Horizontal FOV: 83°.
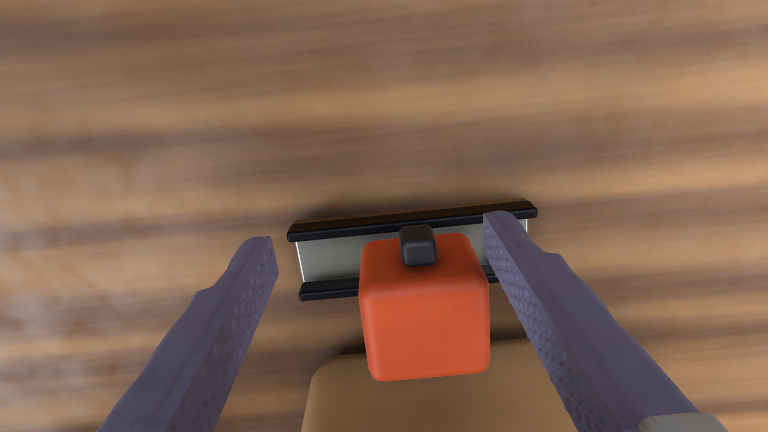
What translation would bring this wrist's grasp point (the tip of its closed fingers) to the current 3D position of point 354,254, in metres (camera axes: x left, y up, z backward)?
(0.014, -0.011, -0.075)

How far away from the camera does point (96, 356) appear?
275 mm

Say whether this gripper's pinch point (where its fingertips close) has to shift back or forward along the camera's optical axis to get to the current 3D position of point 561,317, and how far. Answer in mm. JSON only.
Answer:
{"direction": "back", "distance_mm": 67}

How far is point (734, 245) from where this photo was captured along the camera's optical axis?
0.25 meters

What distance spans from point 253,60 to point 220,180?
0.07 metres

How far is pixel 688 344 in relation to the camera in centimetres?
27.8

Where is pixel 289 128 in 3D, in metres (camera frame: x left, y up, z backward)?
(0.049, 0.045, -0.224)

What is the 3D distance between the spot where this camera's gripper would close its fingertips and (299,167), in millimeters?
86

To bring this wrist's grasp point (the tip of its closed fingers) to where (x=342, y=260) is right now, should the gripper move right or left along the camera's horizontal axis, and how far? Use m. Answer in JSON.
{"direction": "left", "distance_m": 0.021}

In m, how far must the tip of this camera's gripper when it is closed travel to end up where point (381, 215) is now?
0.07

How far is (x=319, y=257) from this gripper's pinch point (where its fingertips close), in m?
0.08

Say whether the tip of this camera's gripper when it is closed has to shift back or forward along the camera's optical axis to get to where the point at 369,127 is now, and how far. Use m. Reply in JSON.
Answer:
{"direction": "forward", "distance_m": 0.057}

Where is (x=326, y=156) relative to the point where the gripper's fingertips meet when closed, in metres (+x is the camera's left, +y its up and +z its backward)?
(0.029, 0.042, -0.062)

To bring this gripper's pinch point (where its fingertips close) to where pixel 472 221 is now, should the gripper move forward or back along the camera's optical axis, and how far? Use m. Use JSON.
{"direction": "forward", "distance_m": 0.053}

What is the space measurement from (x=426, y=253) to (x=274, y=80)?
0.391 feet

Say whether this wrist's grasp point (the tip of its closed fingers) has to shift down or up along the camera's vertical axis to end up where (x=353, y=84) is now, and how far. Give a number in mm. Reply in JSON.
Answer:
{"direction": "up", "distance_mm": 77}

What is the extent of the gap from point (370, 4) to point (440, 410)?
0.653 feet

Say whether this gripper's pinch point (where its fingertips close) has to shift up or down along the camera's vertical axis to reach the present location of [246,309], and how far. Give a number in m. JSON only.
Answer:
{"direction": "down", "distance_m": 0.018}

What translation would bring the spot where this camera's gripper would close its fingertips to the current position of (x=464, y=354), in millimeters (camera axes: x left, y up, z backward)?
(-33, -43, -1)

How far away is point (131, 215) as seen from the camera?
24.1 cm
